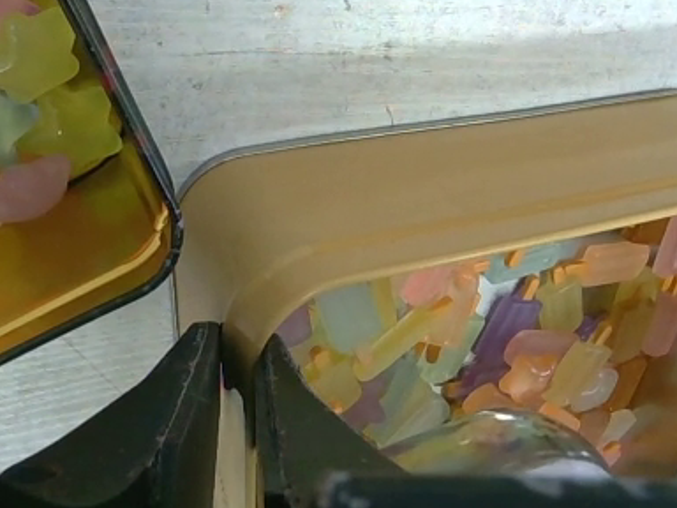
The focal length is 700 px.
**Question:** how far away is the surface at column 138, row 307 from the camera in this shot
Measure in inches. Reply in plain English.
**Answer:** Looks like 7.1 in.

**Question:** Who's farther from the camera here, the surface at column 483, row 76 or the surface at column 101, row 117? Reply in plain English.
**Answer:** I'd go with the surface at column 483, row 76.

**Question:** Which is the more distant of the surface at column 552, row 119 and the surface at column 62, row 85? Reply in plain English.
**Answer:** the surface at column 552, row 119

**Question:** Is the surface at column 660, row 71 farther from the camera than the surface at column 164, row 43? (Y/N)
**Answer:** Y.

